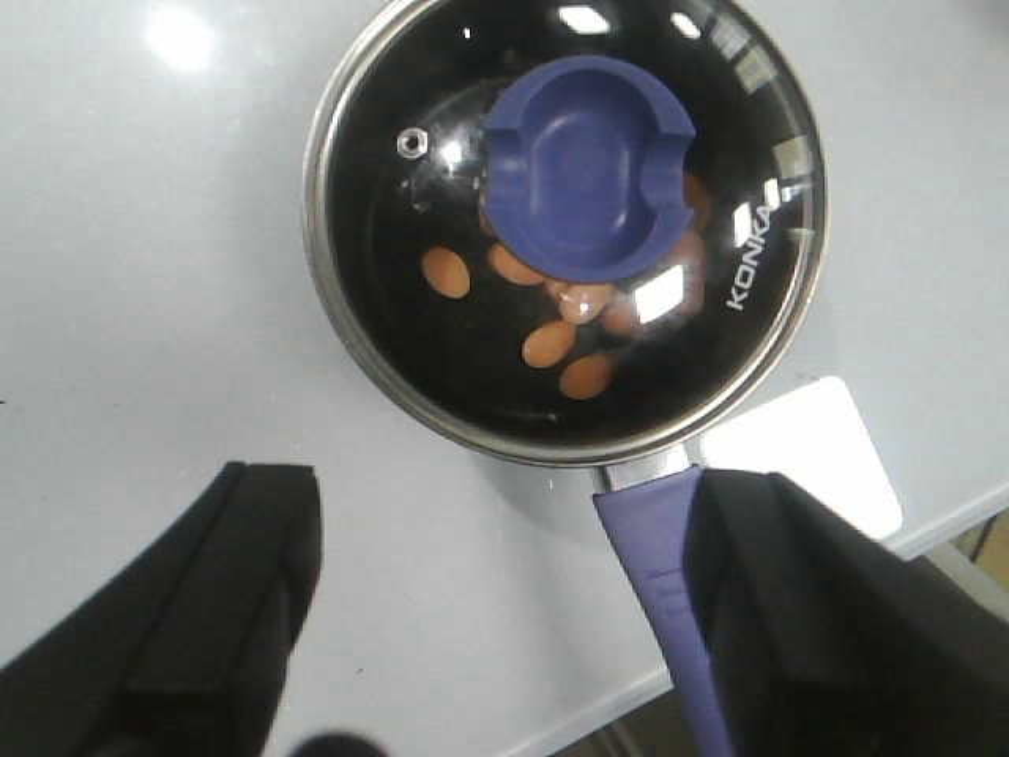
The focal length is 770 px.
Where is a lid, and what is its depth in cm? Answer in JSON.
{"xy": [562, 355], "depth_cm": 33.6}
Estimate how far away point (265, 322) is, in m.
0.339
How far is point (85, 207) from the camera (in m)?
0.337
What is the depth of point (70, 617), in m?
0.077
